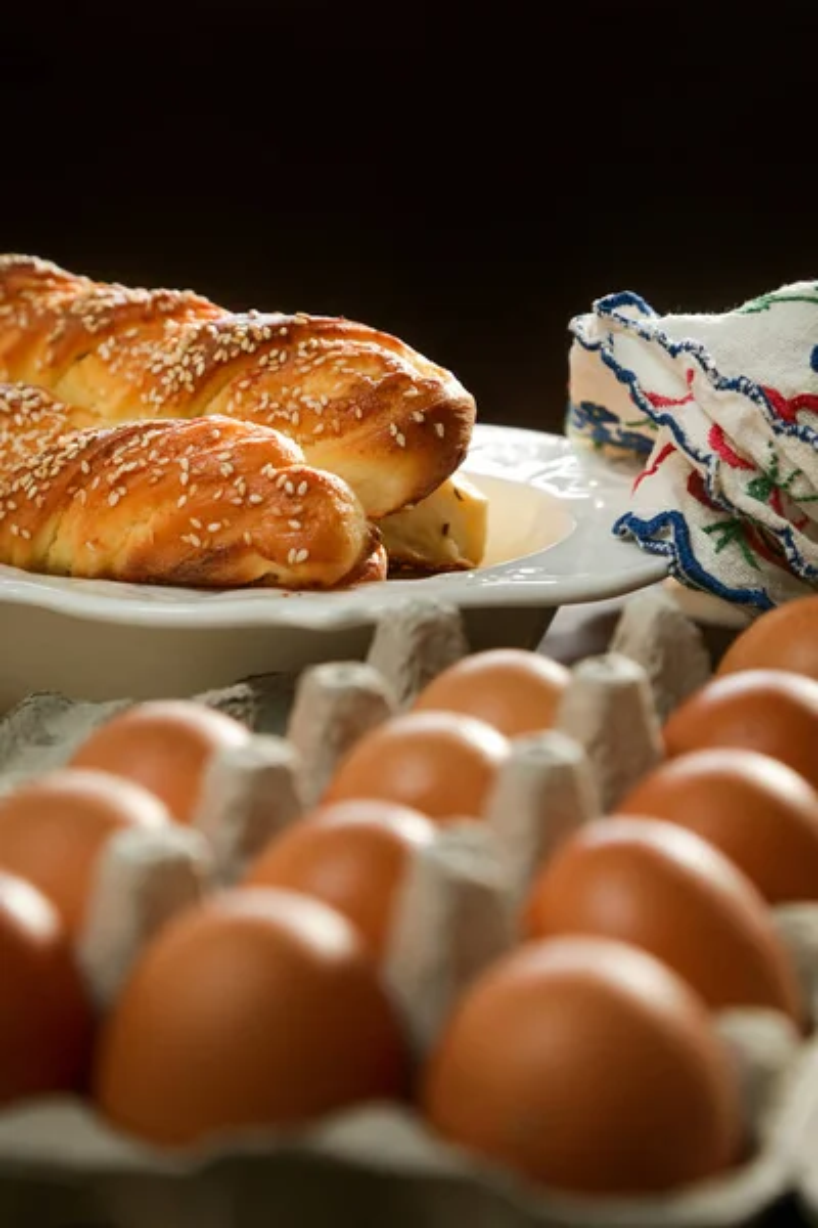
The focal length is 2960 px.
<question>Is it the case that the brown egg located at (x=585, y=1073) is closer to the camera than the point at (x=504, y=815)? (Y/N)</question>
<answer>Y</answer>
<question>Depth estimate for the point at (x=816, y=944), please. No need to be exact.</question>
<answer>About 19 in.</answer>
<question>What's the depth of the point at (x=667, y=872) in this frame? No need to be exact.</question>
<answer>It's 18 in away.</answer>
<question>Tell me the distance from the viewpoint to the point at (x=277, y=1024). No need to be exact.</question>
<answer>The point at (x=277, y=1024) sits about 17 in away.</answer>
